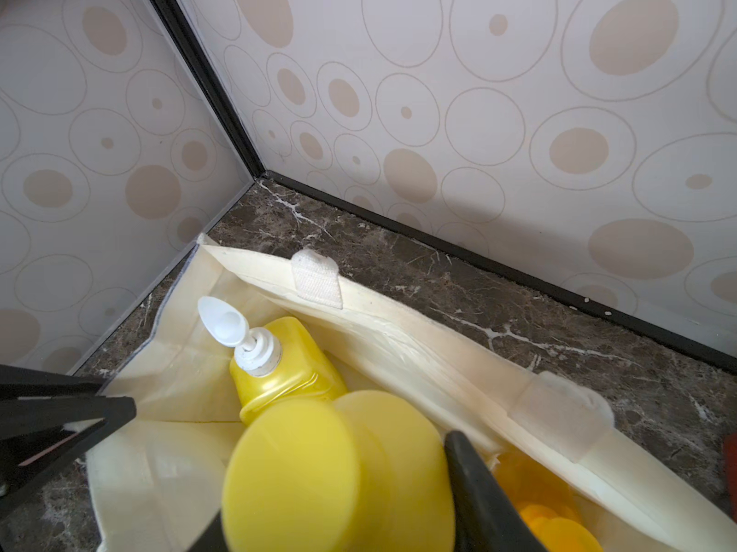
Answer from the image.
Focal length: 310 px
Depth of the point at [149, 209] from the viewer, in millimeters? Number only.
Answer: 628
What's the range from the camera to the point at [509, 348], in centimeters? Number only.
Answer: 46.3
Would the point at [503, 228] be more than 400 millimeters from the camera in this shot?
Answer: yes
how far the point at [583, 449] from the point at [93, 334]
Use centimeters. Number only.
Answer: 81.7
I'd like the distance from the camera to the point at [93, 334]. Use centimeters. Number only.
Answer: 62.4
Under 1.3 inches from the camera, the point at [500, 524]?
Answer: no
